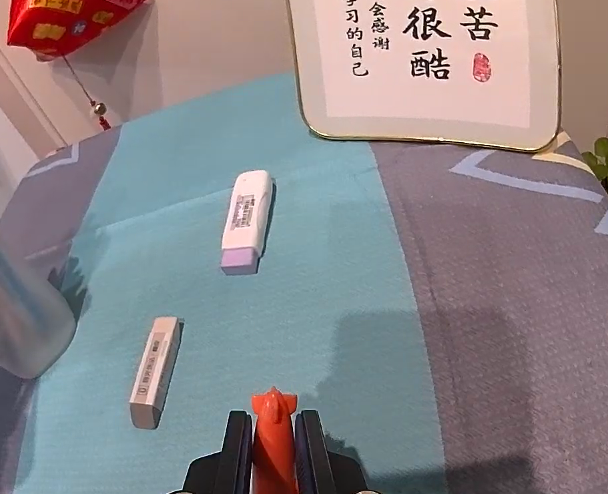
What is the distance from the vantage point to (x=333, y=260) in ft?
0.78

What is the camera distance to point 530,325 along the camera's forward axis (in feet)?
0.60

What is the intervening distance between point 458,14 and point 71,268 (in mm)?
346

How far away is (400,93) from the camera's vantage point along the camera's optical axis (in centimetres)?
27.8

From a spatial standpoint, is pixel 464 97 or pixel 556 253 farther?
pixel 464 97

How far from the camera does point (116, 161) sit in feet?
1.27

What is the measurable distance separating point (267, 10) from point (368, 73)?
353mm

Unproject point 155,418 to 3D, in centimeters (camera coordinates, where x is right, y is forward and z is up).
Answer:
(-7.7, 19.1, -8.8)

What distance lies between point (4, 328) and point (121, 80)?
1.768ft

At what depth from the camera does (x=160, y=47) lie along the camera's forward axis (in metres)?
0.57

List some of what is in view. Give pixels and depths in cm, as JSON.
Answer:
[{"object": "framed calligraphy board", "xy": [422, 1], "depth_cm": 24.2}, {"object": "grey-white eraser", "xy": [155, 372], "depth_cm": 20.2}, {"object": "orange eraser", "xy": [272, 475], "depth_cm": 10.3}]

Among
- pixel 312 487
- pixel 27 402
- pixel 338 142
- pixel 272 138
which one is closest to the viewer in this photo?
pixel 312 487

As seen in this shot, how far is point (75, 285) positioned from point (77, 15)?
38.8 centimetres

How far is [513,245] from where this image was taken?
21.6 cm

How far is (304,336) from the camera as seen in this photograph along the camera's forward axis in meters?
0.21

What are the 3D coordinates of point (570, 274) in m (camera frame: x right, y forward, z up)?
(0.149, 0.195, -0.009)

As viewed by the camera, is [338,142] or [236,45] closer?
[338,142]

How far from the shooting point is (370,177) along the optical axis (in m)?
0.28
